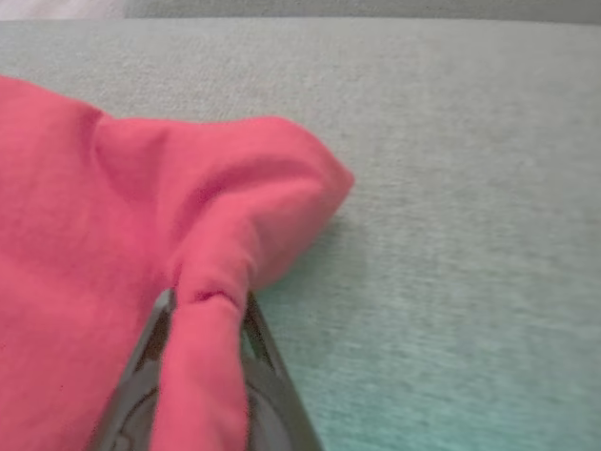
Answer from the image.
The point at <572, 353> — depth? about 110mm
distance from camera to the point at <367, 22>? about 239mm
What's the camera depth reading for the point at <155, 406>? about 70mm
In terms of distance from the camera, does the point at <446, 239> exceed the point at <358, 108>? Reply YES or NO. NO
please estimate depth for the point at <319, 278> about 120mm
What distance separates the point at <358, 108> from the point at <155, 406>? about 133mm
